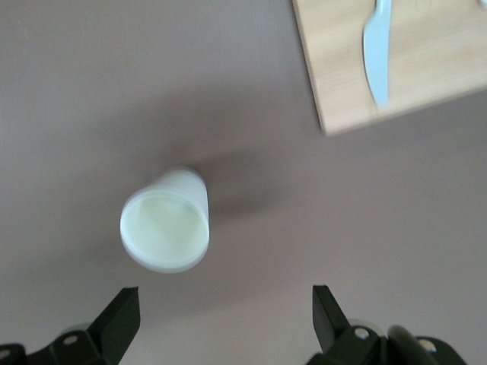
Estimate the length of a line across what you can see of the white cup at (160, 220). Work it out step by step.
True size ≈ 7.4 cm
Endpoints: (120, 220), (208, 220)
Size in the image = 208 - 120 = 88 px
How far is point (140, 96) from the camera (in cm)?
28.6
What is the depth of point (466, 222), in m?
0.344
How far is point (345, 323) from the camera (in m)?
0.115
